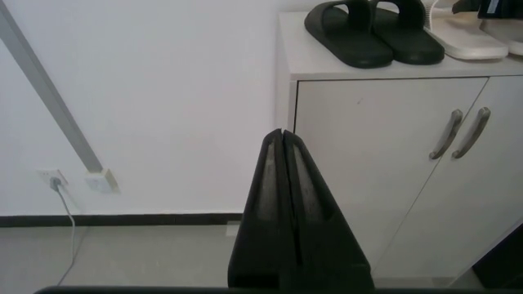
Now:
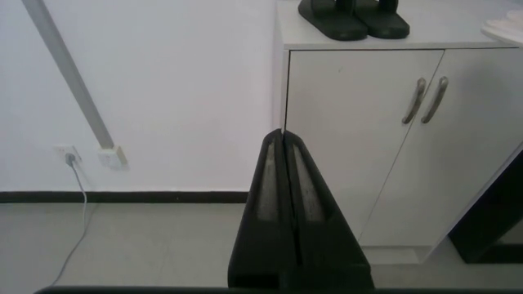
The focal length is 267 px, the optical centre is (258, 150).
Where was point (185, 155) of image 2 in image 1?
[180, 177]
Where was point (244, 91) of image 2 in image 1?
[243, 110]
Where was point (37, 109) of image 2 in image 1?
[15, 132]
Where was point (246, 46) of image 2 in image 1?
[244, 63]
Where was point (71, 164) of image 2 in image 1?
[56, 188]
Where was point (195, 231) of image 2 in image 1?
[193, 257]
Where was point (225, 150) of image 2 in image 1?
[224, 172]
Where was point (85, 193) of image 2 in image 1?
[72, 217]
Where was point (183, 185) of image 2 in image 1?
[179, 208]
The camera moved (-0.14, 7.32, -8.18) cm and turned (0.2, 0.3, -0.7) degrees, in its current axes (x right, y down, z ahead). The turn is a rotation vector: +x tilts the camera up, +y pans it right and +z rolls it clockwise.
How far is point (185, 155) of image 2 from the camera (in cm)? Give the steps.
In image 1: (180, 177)
Lens distortion: small
Corrected for the turn = (180, 177) rotated by (-0.2, -0.3, 0.7) degrees = (178, 177)
Parallax in y = 177 − 155 = 22 px
Pixels from centre = 177 − 150 = 27 px
Depth = (focal length × move down − pixels from centre × move ahead) / parallax = (267 × 7.32 − 27 × (-8.18)) / 22 = (1954.44 − (-220.86)) / 22 = 2175.3 / 22 = 98.9 cm
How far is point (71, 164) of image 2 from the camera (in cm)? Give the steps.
In image 1: (56, 188)
Lens distortion: small
Corrected for the turn = (56, 188) rotated by (-0.2, -0.3, 0.7) degrees = (53, 187)
Parallax in y = 187 − 164 = 23 px
Pixels from centre = 187 − 150 = 37 px
Depth = (focal length × move down − pixels from centre × move ahead) / parallax = (267 × 7.32 − 37 × (-8.18)) / 23 = (1954.44 − (-302.66)) / 23 = 2257.1 / 23 = 98.1 cm
